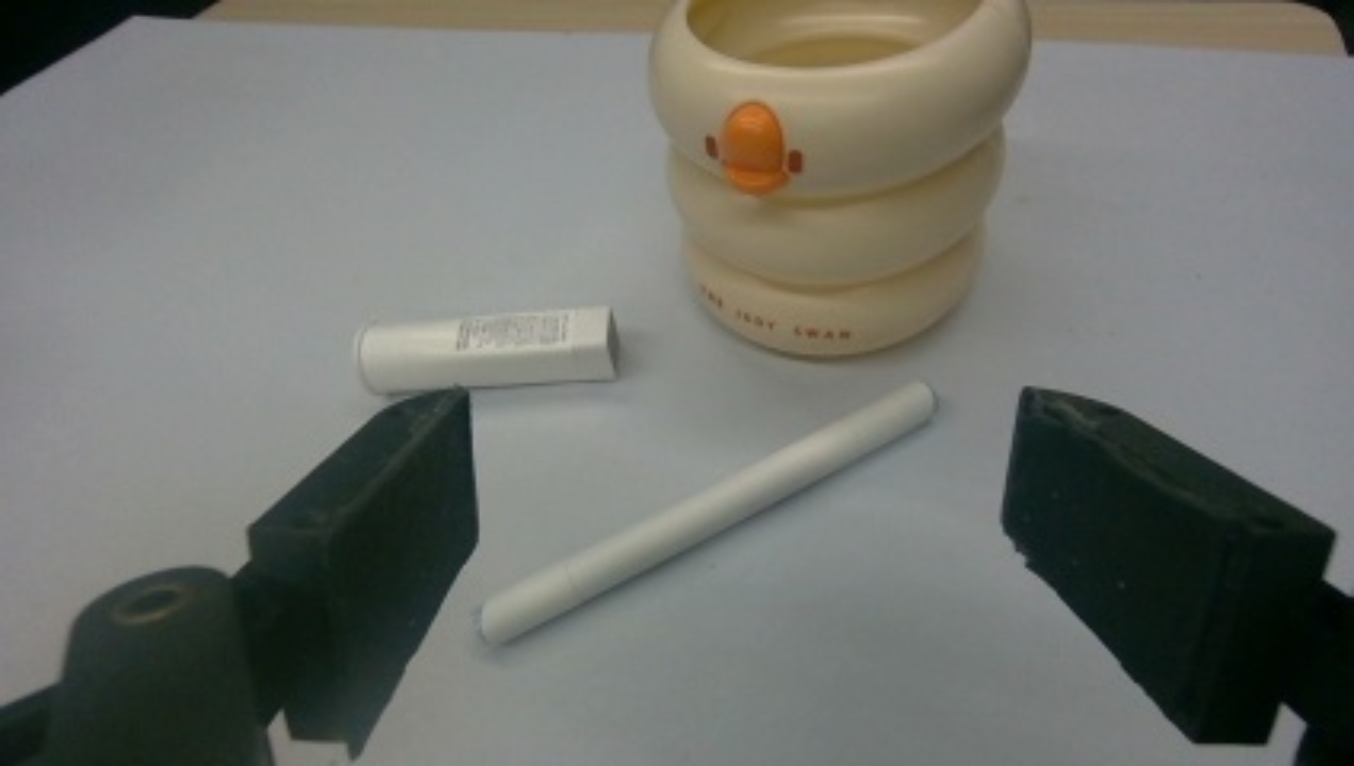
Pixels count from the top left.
Is the short white tube or the orange duck-bill knob the nearer one? Answer in a sentence.
The orange duck-bill knob is closest.
Hey, how wide's the orange duck-bill knob? Report lengths in inches. Tell me briefly.
Looks like 0.7 inches.
What is the direct line distance between the short white tube seen at (486, 346) and the white pen seen at (713, 512)? Report lengths in inches. Tell me briefly.
Best guess: 3.8 inches.
need distance the orange duck-bill knob seen at (755, 148) to the cream ringed pen holder seen at (838, 170)
Report lengths in inches. Answer in a sentence.
The distance is about 0.8 inches.
